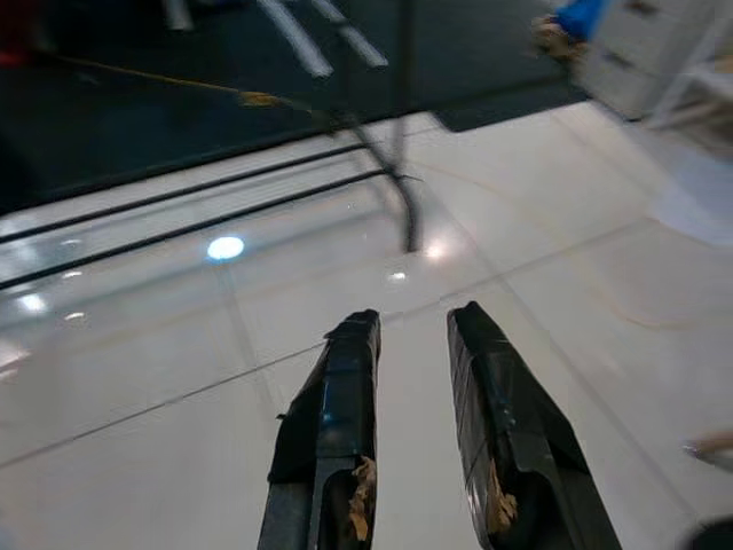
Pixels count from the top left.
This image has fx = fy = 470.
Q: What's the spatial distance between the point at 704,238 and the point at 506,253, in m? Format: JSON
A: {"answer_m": 0.493}
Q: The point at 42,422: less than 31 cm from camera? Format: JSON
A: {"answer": false}
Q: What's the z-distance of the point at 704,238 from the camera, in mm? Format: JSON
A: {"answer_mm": 1092}
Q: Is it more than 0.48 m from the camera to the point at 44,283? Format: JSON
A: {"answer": true}
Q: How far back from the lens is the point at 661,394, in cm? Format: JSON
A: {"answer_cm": 84.3}
